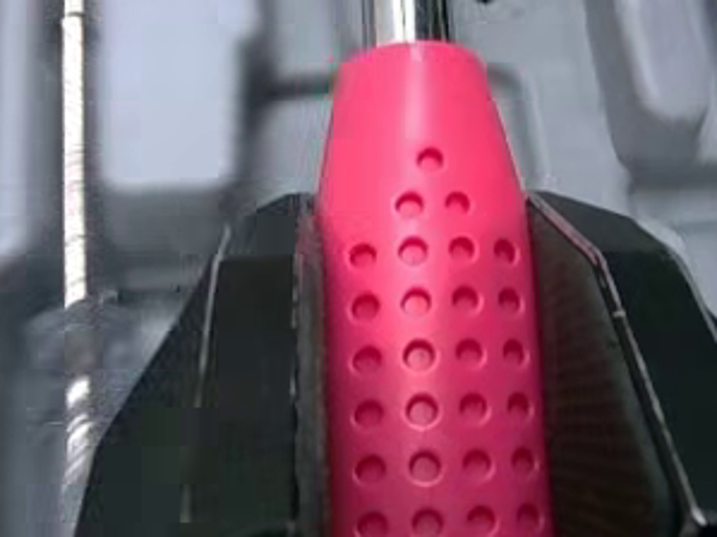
Question: depth of the spot at (315, 468)
Answer: 64 mm.

Question: What depth would a depth sensor at the camera report for the spot at (672, 22)?
Answer: 116 mm.

Question: Looking at this photo, what's the depth of the spot at (663, 456)?
Answer: 62 mm.

Question: Find the depth of the spot at (250, 44).
Answer: 107 mm.

Question: Depth estimate for the spot at (461, 293), please.
Answer: 88 mm.

